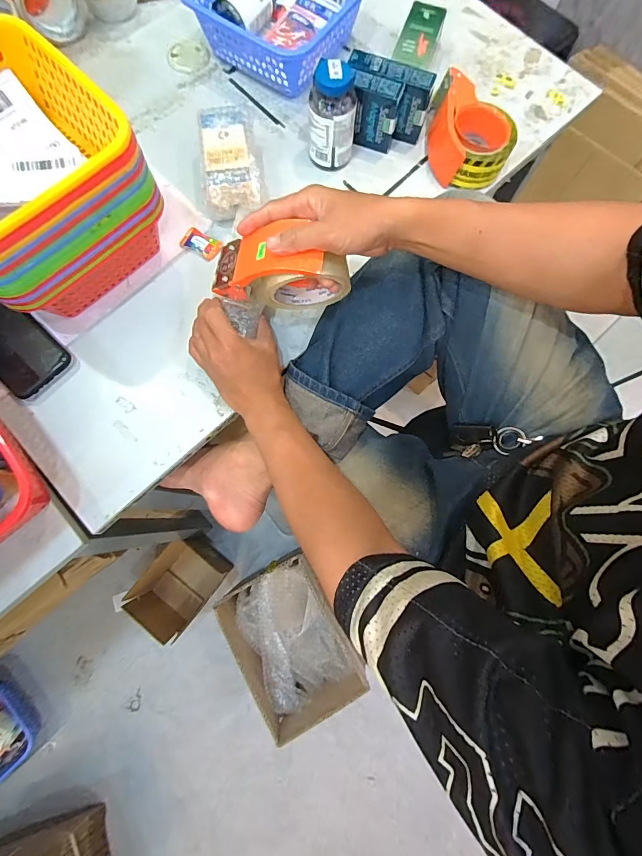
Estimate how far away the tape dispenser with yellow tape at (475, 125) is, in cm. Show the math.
Endpoints: (453, 67), (454, 188)
Actual size: about 17.6 cm
Size in pixels = sqrt((454 - 453)^2 + (188 - 67)^2) = 121 px
Focal length: about 390 px
Distance from the camera = focal length * actual size / size in pixels = 390 * 17.6 / 121 = 56.7 cm
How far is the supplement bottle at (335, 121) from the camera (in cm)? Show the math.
Endpoints: (332, 59), (332, 171)
Actual size: about 15.4 cm
Size in pixels = 171 - 59 = 112 px
Distance from the camera = focal length * actual size / size in pixels = 390 * 15.4 / 112 = 53.6 cm
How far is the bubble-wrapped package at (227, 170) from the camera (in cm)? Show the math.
Endpoints: (219, 107), (233, 220)
Actual size: about 15.9 cm
Size in pixels = sqrt((233 - 219)^2 + (220 - 107)^2) = 114 px
Distance from the camera = focal length * actual size / size in pixels = 390 * 15.9 / 114 = 54.4 cm
